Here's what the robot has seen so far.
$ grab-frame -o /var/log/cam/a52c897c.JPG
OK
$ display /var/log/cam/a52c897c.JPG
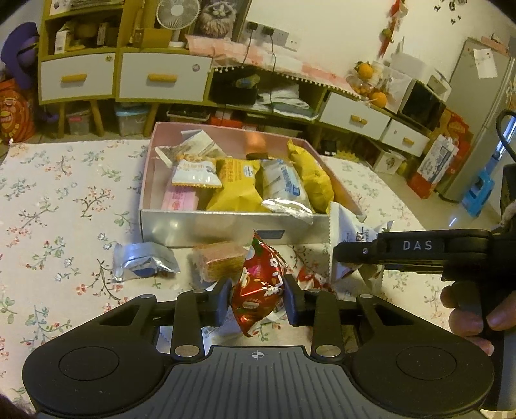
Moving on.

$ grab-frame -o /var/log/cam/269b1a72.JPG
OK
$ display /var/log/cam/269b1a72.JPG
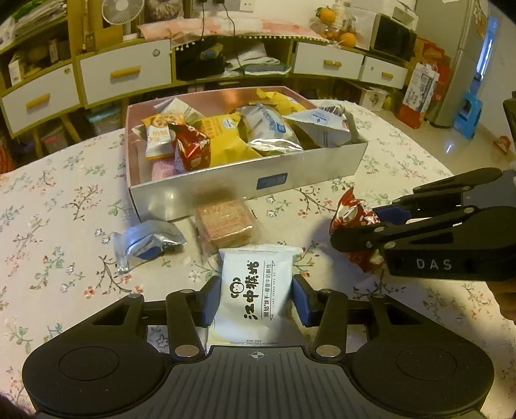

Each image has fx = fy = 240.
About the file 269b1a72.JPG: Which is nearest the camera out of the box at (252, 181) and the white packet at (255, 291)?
white packet

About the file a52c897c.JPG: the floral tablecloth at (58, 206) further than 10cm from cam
Yes

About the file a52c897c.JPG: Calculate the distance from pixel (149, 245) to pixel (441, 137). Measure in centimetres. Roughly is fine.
175

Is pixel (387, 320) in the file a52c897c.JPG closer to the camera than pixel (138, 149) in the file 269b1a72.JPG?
Yes

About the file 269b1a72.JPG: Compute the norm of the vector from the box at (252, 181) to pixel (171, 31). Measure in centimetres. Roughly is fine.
88

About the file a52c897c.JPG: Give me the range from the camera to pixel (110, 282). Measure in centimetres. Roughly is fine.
18

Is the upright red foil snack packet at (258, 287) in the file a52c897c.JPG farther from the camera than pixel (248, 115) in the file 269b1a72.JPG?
No

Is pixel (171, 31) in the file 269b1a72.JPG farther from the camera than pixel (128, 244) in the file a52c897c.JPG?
Yes

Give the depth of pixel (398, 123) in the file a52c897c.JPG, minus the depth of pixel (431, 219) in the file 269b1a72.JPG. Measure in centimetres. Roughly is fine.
108

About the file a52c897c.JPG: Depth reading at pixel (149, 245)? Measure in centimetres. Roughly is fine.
20

